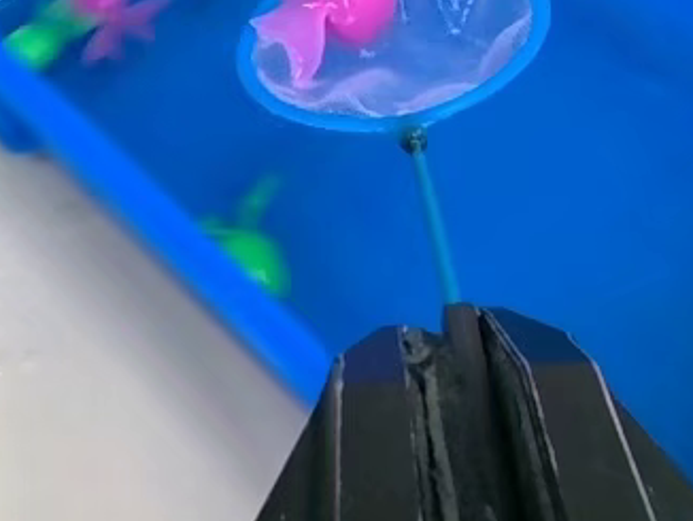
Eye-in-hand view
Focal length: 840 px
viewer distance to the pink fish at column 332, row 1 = 21.0cm
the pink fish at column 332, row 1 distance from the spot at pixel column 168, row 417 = 13.2cm
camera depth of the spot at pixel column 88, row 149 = 22.7cm
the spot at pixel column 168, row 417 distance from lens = 25.6cm
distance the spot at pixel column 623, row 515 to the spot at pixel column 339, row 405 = 2.4cm
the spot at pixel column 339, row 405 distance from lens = 7.0cm
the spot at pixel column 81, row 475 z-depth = 25.3cm
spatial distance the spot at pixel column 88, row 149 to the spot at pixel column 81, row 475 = 9.8cm
